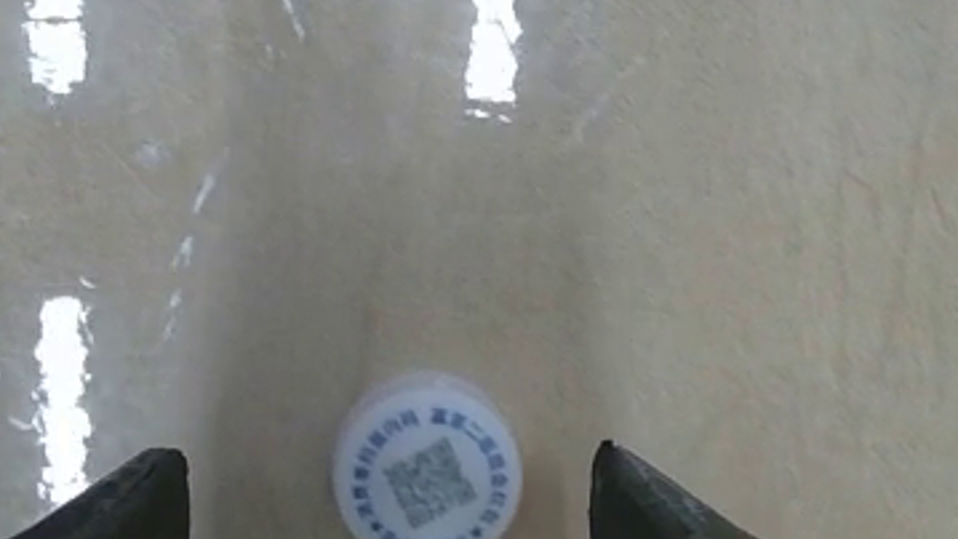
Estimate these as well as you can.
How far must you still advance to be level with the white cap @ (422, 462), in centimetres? ~0.7 cm.
